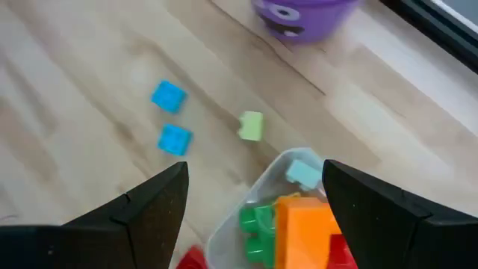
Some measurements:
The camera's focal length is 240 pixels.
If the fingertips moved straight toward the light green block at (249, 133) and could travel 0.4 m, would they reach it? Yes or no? Yes.
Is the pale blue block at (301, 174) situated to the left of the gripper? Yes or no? No.
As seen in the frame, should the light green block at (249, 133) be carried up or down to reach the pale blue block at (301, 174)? Down.
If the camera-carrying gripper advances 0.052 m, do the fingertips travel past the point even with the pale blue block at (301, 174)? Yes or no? No.
